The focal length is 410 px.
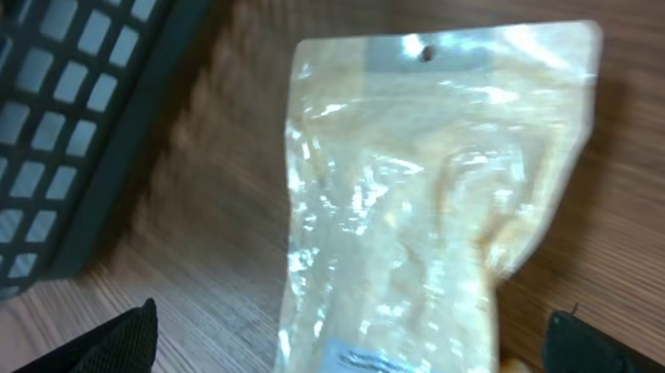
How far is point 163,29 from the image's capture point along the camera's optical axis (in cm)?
31.4

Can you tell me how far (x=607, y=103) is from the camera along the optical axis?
7.33 inches

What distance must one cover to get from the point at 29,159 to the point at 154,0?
5.36 inches

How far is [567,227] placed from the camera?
0.187m

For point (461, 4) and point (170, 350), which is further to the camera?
point (170, 350)

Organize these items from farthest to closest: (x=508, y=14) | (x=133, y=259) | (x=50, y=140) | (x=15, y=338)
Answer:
(x=15, y=338), (x=133, y=259), (x=50, y=140), (x=508, y=14)

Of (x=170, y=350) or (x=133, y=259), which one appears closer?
(x=170, y=350)

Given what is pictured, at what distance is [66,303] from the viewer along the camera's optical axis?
367mm

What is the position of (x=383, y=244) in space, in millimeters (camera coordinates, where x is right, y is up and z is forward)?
(25, -27, 195)

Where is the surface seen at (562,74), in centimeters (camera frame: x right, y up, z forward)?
(9.8, 4.8, 16.9)

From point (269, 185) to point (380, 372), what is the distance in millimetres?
137

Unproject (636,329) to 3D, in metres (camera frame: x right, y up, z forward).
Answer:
(0.129, -0.061, 0.169)

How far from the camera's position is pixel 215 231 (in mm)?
294

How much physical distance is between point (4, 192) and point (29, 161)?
0.024 m

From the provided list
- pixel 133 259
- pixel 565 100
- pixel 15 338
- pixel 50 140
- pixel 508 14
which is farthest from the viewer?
pixel 15 338

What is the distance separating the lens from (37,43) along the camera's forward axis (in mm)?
247

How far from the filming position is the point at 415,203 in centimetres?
18.7

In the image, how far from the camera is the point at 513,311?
0.635ft

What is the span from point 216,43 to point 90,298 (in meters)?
0.235

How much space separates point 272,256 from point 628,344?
19.2 cm

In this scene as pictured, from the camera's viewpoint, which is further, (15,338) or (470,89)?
(15,338)

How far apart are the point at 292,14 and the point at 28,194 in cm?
22.0

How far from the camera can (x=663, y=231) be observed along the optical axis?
0.169 meters
